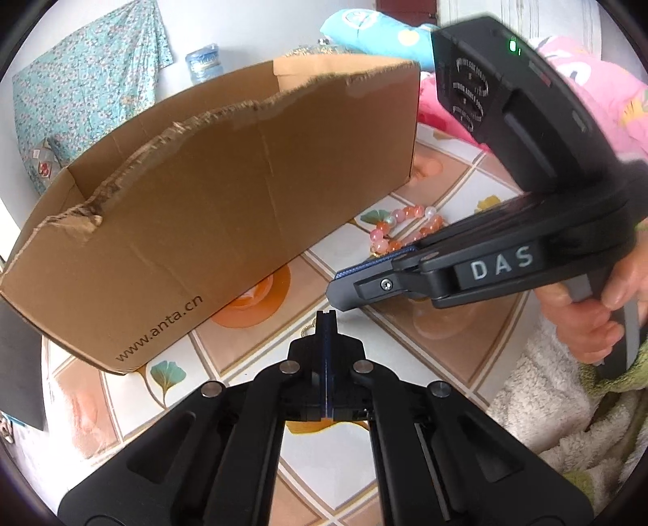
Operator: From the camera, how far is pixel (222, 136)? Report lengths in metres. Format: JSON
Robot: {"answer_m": 0.09}
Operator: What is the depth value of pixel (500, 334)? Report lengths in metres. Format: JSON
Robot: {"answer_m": 0.12}
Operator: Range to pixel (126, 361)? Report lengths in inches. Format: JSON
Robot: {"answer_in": 4}
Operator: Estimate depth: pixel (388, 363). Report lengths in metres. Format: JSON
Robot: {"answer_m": 0.12}
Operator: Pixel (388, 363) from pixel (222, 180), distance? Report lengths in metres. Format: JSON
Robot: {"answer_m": 0.12}
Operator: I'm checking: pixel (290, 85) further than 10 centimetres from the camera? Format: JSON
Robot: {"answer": true}
